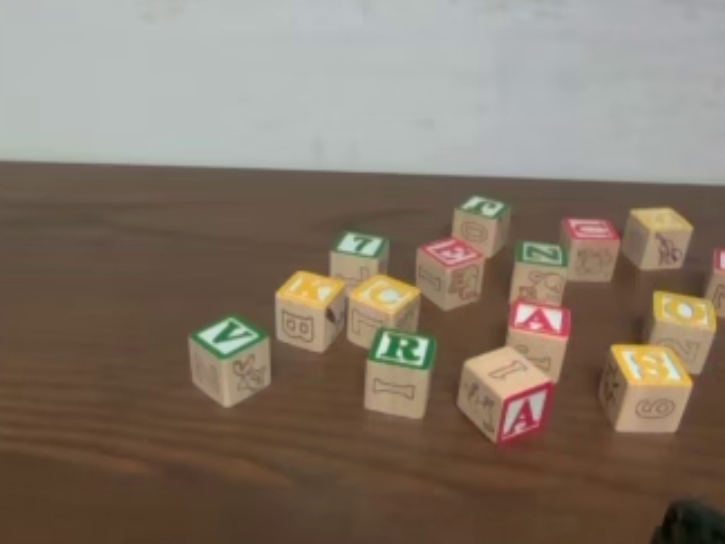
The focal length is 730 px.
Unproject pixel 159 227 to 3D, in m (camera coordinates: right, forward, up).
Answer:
(-0.151, 0.528, 0.033)

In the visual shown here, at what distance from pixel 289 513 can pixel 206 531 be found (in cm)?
3.5

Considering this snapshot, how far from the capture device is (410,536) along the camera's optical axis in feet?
0.981

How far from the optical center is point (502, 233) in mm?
505

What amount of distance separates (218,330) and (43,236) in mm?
222

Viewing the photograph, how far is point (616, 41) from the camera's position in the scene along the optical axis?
570 millimetres

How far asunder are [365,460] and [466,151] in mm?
350

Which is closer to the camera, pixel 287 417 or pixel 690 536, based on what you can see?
pixel 690 536

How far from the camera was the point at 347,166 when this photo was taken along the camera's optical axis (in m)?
0.630

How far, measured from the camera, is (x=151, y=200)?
56.7 cm

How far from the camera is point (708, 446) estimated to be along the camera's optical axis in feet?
1.161

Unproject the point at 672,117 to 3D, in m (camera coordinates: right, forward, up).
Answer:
(0.242, 0.597, 0.121)

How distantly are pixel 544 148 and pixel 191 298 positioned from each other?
1.076 feet

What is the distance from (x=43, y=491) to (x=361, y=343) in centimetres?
18.1

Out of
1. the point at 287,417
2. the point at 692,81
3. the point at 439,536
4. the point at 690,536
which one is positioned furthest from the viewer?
the point at 692,81

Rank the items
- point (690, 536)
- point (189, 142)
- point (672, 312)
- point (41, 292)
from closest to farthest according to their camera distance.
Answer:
point (690, 536)
point (672, 312)
point (41, 292)
point (189, 142)

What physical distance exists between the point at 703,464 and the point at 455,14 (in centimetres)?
37.0

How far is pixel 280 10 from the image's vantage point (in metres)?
0.568

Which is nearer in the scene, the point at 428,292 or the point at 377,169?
the point at 428,292

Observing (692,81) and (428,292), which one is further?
(692,81)

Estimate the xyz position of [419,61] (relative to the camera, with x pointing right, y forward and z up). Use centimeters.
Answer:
(4.3, 58.3, 16.6)

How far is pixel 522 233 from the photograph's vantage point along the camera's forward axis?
534mm

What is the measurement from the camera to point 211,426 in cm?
34.8
